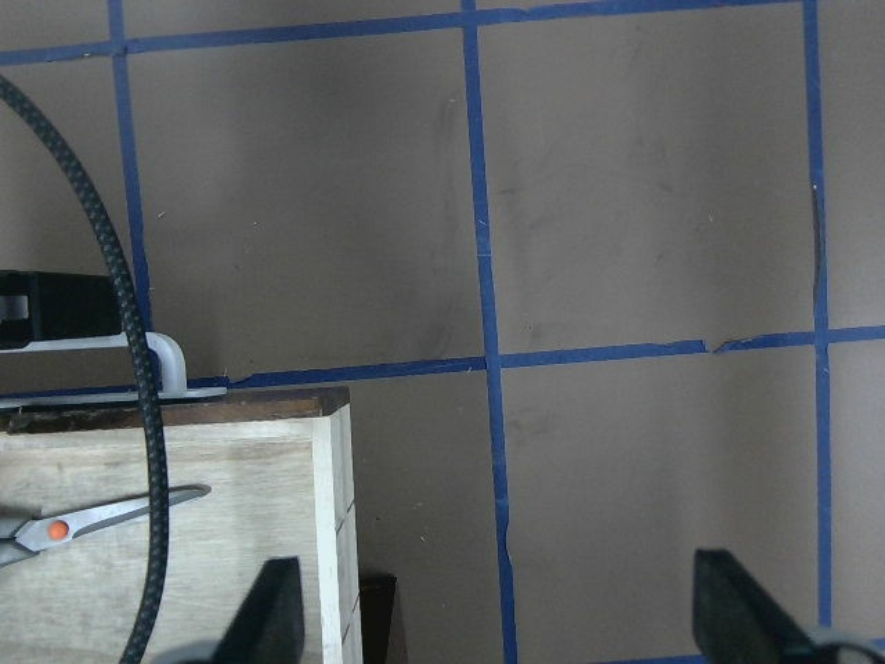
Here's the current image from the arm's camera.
how far ahead along the gripper direction is the scissors
175mm
Would the gripper have to move left or right to meet the scissors?
left
